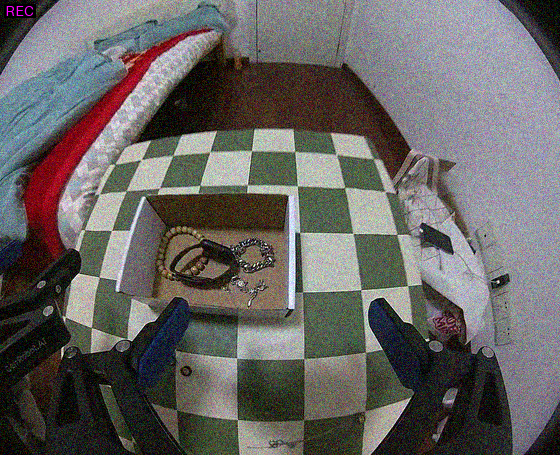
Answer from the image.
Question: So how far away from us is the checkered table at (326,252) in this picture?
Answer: roughly 27.3 centimetres

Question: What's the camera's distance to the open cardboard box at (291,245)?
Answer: roughly 19.7 centimetres

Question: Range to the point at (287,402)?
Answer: roughly 19.0 centimetres

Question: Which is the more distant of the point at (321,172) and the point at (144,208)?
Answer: the point at (321,172)

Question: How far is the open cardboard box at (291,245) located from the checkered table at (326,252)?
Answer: roughly 9.1 centimetres

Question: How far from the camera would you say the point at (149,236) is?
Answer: roughly 23.2 centimetres

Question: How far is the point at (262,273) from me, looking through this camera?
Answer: roughly 25.7 centimetres

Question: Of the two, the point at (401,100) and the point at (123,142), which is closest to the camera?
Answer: the point at (123,142)

